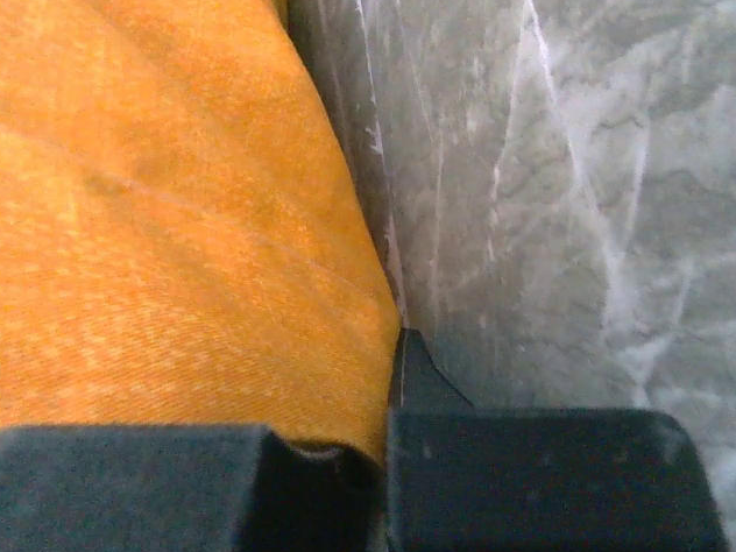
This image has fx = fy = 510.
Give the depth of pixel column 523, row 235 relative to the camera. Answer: About 9.7 cm
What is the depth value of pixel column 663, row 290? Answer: About 6.7 cm
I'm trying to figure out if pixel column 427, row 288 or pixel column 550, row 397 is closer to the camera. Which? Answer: Pixel column 550, row 397
